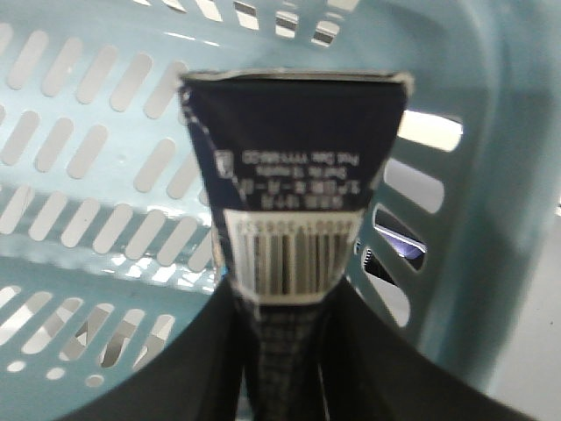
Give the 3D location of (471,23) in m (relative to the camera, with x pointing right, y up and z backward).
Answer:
(0.043, 0.039, -0.098)

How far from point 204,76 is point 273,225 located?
0.089ft

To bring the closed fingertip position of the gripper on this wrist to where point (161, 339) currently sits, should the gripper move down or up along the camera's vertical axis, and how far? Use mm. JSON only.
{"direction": "down", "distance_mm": 42}

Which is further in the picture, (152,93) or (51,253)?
(51,253)

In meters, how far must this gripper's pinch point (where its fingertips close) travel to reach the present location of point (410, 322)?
0.04

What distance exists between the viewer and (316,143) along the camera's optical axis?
71mm

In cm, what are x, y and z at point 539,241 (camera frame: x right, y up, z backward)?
(5.2, -0.9, -8.8)

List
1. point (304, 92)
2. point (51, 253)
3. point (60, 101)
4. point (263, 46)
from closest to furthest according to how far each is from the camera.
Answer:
point (304, 92) → point (263, 46) → point (60, 101) → point (51, 253)

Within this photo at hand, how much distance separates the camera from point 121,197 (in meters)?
0.24

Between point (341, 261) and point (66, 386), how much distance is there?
16.1 cm

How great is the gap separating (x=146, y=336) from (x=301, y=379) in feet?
0.49

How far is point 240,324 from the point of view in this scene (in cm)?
9.4

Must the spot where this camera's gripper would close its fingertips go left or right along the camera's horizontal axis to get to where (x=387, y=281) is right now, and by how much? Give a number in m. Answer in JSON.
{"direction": "right", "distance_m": 0.035}

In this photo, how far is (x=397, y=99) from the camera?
0.07m

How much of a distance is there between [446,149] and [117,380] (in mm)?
168

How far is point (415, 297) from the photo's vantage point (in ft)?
0.39

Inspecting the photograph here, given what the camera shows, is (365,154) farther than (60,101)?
No

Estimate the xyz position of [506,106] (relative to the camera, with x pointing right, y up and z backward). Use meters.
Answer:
(0.049, 0.020, -0.094)

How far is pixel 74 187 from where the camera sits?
23.7cm

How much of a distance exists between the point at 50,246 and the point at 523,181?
0.786 feet

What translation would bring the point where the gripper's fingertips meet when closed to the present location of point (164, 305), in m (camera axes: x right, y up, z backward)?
(-0.065, -0.030, -0.120)

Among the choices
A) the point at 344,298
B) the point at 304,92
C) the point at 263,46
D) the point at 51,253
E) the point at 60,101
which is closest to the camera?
the point at 304,92

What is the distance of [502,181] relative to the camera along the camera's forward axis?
3.69 inches

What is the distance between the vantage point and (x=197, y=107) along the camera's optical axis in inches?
2.70

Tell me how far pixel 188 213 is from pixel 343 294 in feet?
0.50

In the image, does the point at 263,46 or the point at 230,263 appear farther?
the point at 263,46

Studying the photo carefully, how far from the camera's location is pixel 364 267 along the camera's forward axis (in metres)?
0.18
